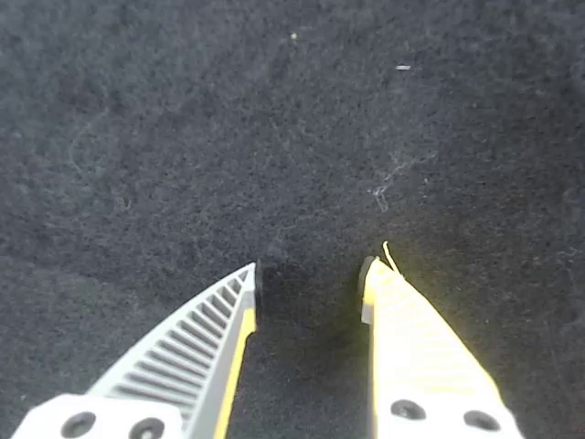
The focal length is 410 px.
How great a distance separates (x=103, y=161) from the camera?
127 millimetres

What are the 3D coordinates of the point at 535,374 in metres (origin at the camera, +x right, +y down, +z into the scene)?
(0.086, 0.055, 0.146)

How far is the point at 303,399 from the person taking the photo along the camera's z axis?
0.506 feet

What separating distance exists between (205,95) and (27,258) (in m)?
0.08

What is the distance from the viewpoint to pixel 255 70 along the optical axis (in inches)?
4.60

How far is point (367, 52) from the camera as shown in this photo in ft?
0.37

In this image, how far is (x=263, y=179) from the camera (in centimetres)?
12.7

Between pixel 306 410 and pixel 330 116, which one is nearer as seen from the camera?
pixel 330 116

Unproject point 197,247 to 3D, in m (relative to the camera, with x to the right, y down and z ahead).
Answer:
(-0.031, 0.009, 0.135)

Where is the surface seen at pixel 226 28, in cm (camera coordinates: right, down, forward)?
(-1.8, -5.2, 11.3)

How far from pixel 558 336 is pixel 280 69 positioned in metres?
0.13

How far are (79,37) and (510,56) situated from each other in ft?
0.39

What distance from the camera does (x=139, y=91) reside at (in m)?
0.12

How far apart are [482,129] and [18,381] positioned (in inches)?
7.17

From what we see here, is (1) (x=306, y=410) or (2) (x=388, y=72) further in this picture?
(1) (x=306, y=410)

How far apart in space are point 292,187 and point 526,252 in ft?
0.25

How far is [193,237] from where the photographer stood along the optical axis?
0.439ft

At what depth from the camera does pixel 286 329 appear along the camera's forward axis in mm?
145

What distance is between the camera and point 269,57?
115mm

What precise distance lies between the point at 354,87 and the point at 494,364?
107 mm
